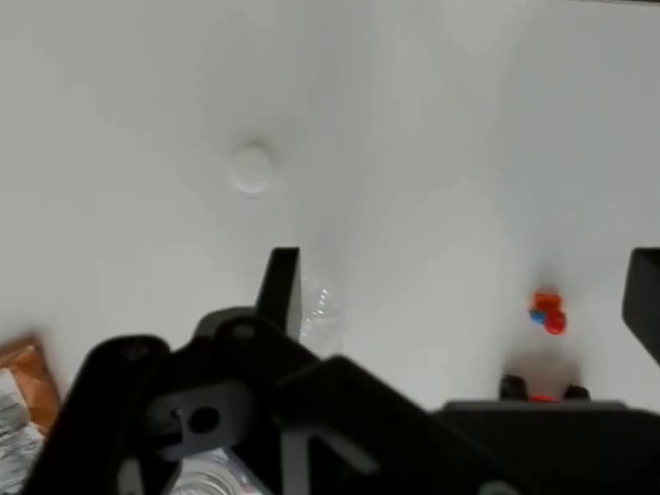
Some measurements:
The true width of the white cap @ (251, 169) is 31 millimetres.
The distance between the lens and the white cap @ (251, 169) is 393 millimetres.
